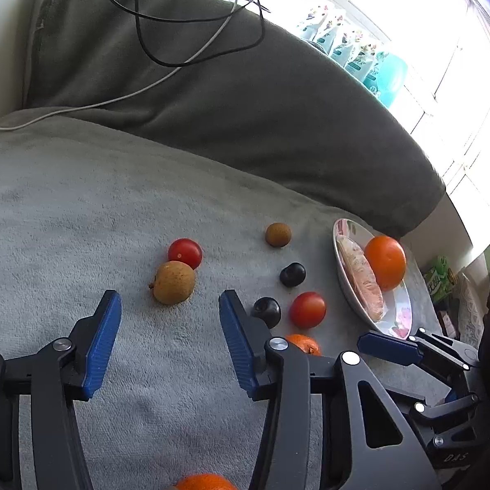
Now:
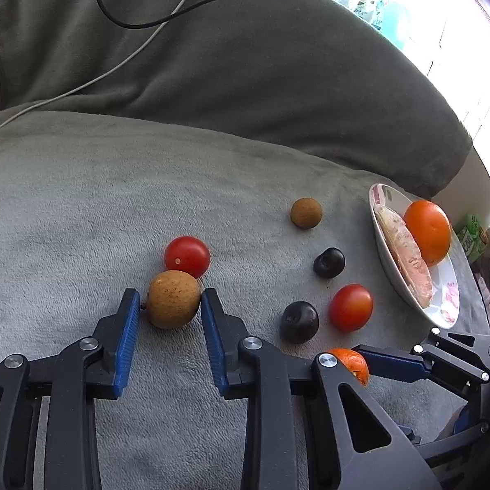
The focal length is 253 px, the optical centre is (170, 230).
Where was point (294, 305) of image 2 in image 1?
[262, 299]
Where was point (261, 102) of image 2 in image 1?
[253, 140]
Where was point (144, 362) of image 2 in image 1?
[148, 328]
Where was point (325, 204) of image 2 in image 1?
[295, 230]
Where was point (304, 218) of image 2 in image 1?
[276, 238]
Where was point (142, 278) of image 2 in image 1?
[150, 266]
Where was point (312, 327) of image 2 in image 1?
[275, 317]
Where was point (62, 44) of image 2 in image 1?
[96, 61]
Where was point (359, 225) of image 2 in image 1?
[323, 249]
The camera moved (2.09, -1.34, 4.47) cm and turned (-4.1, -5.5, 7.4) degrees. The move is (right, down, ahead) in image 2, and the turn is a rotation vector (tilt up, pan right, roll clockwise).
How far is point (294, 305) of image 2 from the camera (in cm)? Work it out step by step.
Match in image 1: (262, 299)
Lens distortion: too large to triangulate
Depth by eye ~ 12.8 cm
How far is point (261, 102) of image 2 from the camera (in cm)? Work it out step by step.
Match in image 1: (253, 140)
Lens distortion: too large to triangulate
Depth by eye ~ 24.9 cm
